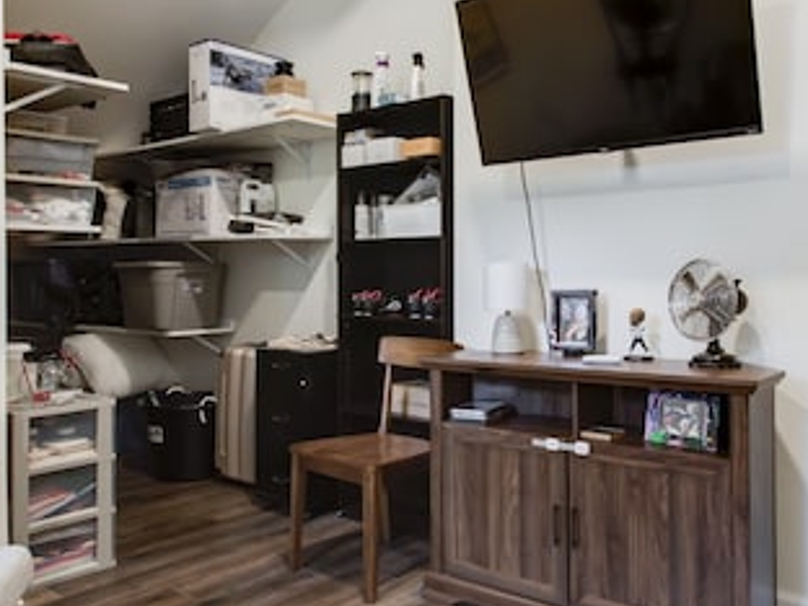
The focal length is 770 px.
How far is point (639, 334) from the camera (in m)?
2.453
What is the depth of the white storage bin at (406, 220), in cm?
326.6
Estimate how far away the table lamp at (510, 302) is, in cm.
271.3
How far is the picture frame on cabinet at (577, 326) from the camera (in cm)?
265.4
